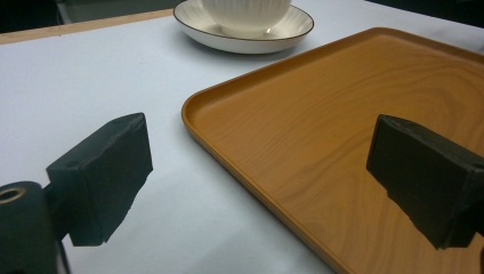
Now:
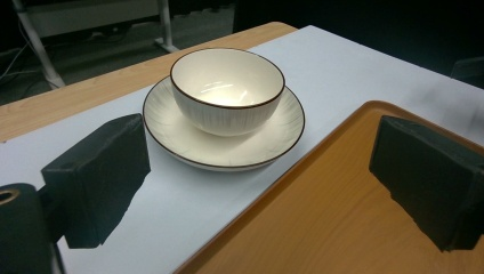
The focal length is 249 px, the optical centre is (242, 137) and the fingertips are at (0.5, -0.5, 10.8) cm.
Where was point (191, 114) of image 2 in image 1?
[215, 3]
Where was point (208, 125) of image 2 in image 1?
[229, 11]
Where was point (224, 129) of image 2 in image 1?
[242, 16]
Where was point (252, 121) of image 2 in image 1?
[267, 6]
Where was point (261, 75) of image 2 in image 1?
out of view
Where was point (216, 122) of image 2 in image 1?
[236, 6]
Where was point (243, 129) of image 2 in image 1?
[259, 17]
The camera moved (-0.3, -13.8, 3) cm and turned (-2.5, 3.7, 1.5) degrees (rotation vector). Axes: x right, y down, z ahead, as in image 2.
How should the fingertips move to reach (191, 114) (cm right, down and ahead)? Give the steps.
In image 1: (215, 3)
Lens distortion: small
With the camera's turn undone = (215, 3) rotated by (2.5, -3.7, -1.5) degrees = (194, -12)
Shift in y = -12 − 114 = -126 px
Pixels from centre = -12 − 137 = -149 px
Depth = (focal length × move down − pixels from centre × move ahead) / shift = (249 × (-13.8) − (-149) × 3) / (-126) = (-3436.2 − (-447)) / (-126) = -2989.2 / (-126) = 23.7 cm
Right of the camera = (x − centre x) × depth / focal length = (191 − 242) × 23.7 / 249 = -4.9 cm
Down from the camera = (y − centre y) × depth / focal length = (114 − 137) × 23.7 / 249 = -2.2 cm
Offset = (right, down, depth) − fingertips = (-4.9, -2.2, 23.7) − (0.5, -0.5, 10.8) = (-5.4, -1.7, 12.9) cm
If I closed now, would that point be between the fingertips? no
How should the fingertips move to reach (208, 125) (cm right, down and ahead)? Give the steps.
In image 1: (229, 11)
Lens distortion: small
With the camera's turn undone = (229, 11) rotated by (2.5, -3.7, -1.5) degrees = (209, -3)
Shift in y = -3 − 125 = -128 px
Pixels from centre = -3 − 137 = -140 px
Depth = (focal length × move down − pixels from centre × move ahead) / shift = (249 × (-13.8) − (-140) × 3) / (-128) = (-3436.2 − (-420)) / (-128) = -3016.2 / (-128) = 23.6 cm
Right of the camera = (x − centre x) × depth / focal length = (208 − 242) × 23.6 / 249 = -3.2 cm
Down from the camera = (y − centre y) × depth / focal length = (125 − 137) × 23.6 / 249 = -1.1 cm
Offset = (right, down, depth) − fingertips = (-3.2, -1.1, 23.6) − (0.5, -0.5, 10.8) = (-3.7, -0.6, 12.8) cm
If I closed now, would that point be between the fingertips? no
